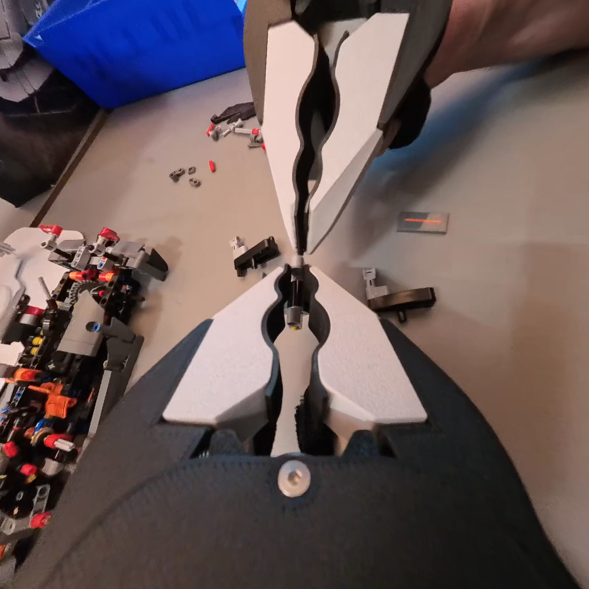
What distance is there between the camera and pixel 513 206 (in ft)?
0.575

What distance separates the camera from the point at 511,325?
0.494 feet

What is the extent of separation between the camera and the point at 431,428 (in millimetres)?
61

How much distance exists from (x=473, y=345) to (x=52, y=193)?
0.537 meters

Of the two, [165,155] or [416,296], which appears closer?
[416,296]

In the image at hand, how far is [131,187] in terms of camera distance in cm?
32.6

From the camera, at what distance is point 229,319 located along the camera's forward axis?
9.5cm

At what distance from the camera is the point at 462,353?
0.153 meters

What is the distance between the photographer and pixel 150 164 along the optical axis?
0.332 m

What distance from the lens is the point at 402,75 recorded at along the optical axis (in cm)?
10.6

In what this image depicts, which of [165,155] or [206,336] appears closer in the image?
[206,336]

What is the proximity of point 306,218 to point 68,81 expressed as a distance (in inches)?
20.38

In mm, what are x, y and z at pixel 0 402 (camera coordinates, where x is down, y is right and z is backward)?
(103, -279, -252)

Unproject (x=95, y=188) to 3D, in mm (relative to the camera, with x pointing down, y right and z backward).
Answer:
(-139, -262, -351)

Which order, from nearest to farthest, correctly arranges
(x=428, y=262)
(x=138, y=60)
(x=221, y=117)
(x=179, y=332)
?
1. (x=428, y=262)
2. (x=179, y=332)
3. (x=221, y=117)
4. (x=138, y=60)

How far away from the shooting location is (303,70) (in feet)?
0.395

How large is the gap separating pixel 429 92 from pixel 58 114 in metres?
0.515

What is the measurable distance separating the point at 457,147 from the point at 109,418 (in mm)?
266

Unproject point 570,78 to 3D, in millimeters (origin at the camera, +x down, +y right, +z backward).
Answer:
(-162, 207, -198)

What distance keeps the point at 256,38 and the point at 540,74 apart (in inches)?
9.10

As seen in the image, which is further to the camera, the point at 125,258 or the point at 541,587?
the point at 125,258

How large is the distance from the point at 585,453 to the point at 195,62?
0.515 meters

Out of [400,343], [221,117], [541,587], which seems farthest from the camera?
[221,117]
